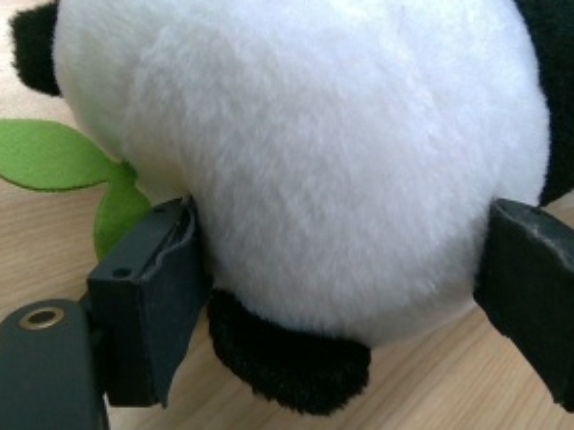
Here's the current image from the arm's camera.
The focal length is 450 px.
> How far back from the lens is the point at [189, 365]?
13.8 cm.
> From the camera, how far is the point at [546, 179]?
10.8 cm.
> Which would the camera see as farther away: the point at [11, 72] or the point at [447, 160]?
The point at [11, 72].
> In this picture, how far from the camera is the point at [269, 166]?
8.3 cm.
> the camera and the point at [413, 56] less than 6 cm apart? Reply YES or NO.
NO.
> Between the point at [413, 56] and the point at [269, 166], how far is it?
3.4 cm.
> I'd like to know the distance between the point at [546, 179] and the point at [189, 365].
11.3 cm.
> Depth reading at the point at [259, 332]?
9.1 cm.
